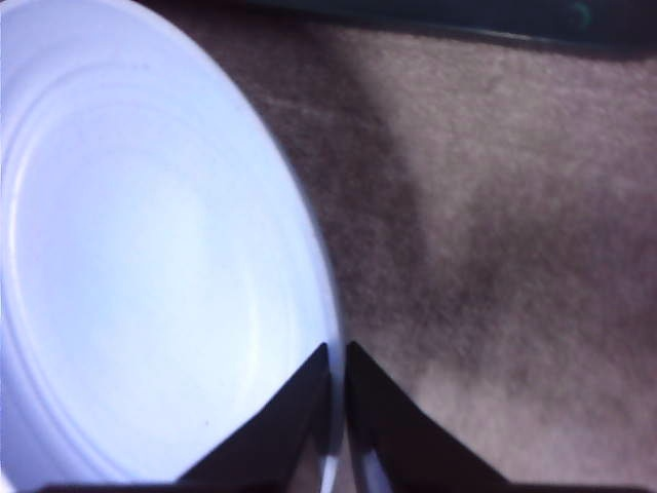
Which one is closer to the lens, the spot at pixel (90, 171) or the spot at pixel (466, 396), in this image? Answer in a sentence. Between the spot at pixel (90, 171) and the spot at pixel (466, 396), the lens is nearest to the spot at pixel (466, 396).
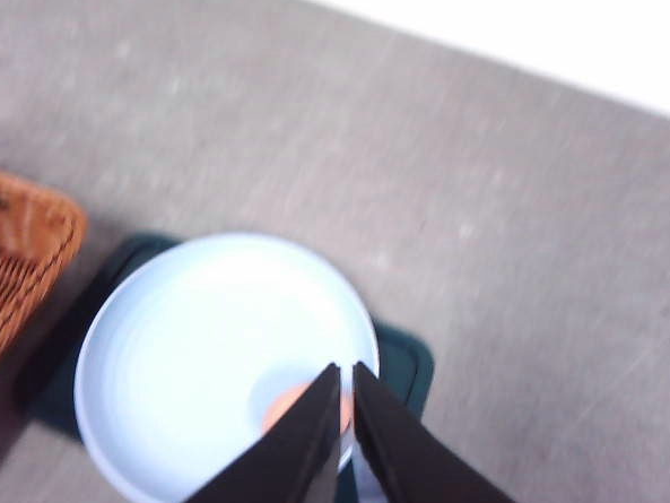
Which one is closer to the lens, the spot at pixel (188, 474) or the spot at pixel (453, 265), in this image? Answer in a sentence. Between the spot at pixel (188, 474) and the spot at pixel (453, 265), the lens is nearest to the spot at pixel (188, 474).
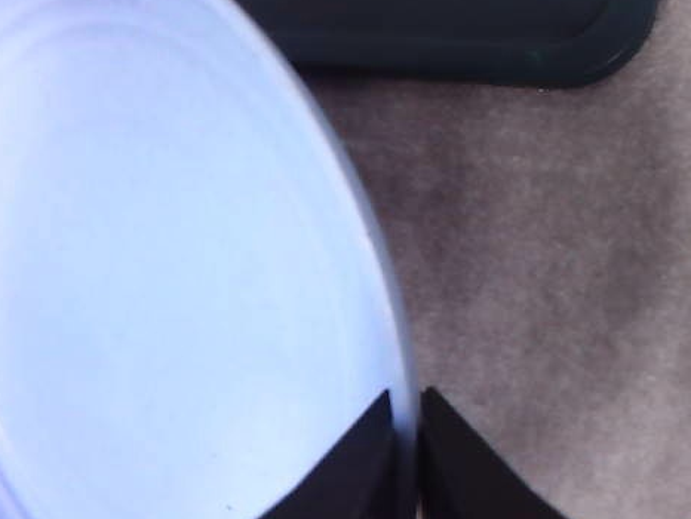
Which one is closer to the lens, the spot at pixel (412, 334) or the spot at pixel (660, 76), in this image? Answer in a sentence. Between the spot at pixel (412, 334) and the spot at pixel (660, 76), the lens is nearest to the spot at pixel (660, 76).
